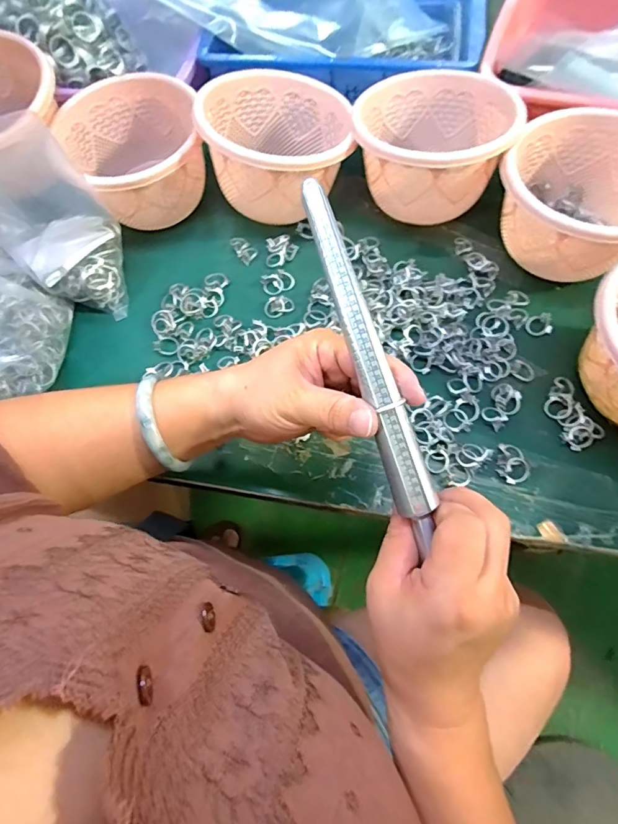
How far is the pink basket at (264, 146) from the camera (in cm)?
44.1
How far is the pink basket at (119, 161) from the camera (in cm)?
45.0
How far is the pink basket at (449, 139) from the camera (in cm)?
42.5
